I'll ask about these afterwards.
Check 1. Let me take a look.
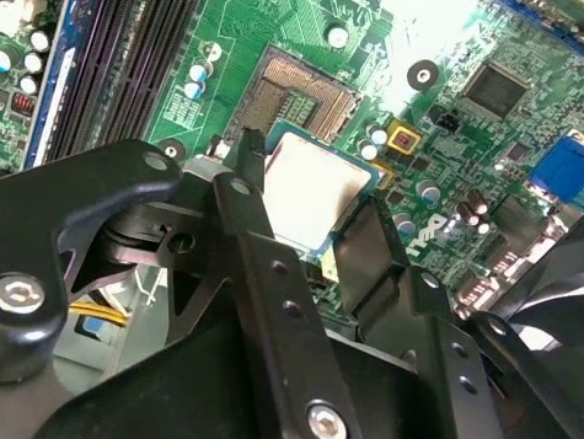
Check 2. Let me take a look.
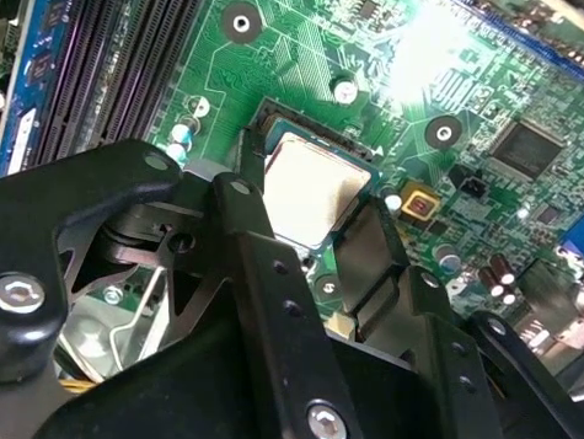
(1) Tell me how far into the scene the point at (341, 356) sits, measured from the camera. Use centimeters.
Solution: about 8.7 centimeters
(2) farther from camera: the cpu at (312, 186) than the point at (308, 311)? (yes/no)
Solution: yes
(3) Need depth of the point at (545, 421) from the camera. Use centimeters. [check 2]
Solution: about 10.2 centimeters
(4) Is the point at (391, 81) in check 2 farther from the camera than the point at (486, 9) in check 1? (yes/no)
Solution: no
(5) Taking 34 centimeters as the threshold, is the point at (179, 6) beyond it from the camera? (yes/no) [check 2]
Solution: no
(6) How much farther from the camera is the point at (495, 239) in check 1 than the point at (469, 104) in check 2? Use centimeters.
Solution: 7.2 centimeters
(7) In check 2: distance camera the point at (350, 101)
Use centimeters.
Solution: about 15.5 centimeters
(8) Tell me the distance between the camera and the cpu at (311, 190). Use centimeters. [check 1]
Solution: about 15.1 centimeters
